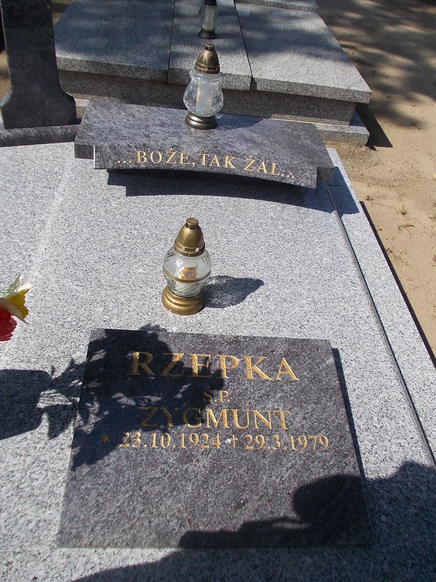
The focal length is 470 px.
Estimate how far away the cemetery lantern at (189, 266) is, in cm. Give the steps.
Edge pixels: (189, 217), (185, 315)
True span ≈ 24.4 cm
Apparent span = sqrt((189 - 185)^2 + (315 - 217)^2) = 98 px
Depth = focal length * true span / apparent span = 470 * 24.4 / 98 = 117.0 cm
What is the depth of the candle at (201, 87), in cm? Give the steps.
Edge pixels: (206, 44), (206, 130)
True span ≈ 28.7 cm
Apparent span = 130 - 44 = 86 px
Depth = focal length * true span / apparent span = 470 * 28.7 / 86 = 156.8 cm
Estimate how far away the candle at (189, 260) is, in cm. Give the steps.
Edge pixels: (192, 217), (181, 315)
True span ≈ 24.5 cm
Apparent span = sqrt((192 - 181)^2 + (315 - 217)^2) = 99 px
Depth = focal length * true span / apparent span = 470 * 24.5 / 99 = 116.3 cm
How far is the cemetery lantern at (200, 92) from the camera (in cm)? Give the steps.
Edge pixels: (206, 44), (206, 129)
True span ≈ 28.6 cm
Apparent span = 129 - 44 = 85 px
Depth = focal length * true span / apparent span = 470 * 28.6 / 85 = 158.1 cm
